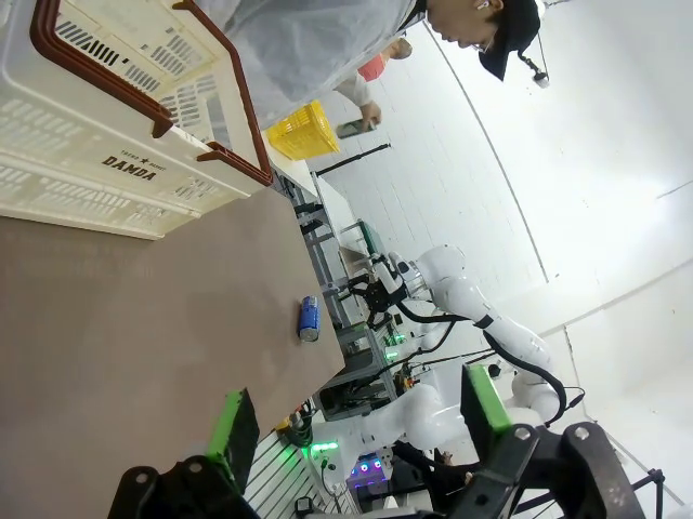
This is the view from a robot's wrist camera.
i need the depth for the point at (601, 381)
Options: 383cm | 235cm
Answer: 383cm
What is the distance between the camera and the point at (515, 168)?
Options: 412cm | 189cm
Answer: 412cm
Please tell me the depth of the point at (382, 83) as seen from the camera.
Options: 76cm | 250cm | 138cm | 455cm
Answer: 455cm
